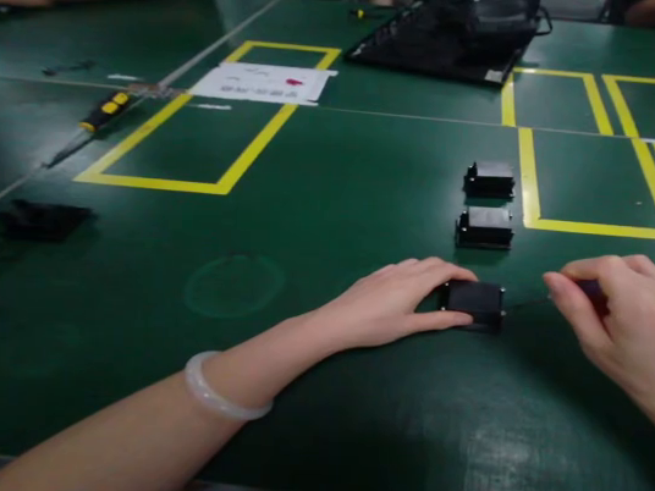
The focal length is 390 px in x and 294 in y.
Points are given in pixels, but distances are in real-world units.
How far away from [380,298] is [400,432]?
0.130m

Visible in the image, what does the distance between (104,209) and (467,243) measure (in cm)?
41.6

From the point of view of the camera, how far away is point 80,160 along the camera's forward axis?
23.75 inches

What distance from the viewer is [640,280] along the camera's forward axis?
0.557 feet

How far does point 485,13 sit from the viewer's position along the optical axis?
722 millimetres

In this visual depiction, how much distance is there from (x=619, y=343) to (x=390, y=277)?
0.177m

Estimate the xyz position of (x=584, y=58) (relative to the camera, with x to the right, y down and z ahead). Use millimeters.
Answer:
(649, -638, 854)

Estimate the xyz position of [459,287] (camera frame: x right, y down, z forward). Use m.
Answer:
(0.117, 0.050, 0.323)

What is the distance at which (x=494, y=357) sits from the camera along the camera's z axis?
30.9 centimetres

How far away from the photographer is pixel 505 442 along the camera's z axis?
10.16 inches

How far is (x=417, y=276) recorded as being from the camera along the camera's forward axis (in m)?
0.312

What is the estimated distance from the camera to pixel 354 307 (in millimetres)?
297

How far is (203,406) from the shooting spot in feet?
0.893

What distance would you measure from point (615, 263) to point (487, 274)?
0.665 feet

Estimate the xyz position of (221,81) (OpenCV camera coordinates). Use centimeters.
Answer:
(-17.2, -38.1, 74.5)

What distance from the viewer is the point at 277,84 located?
72.3cm
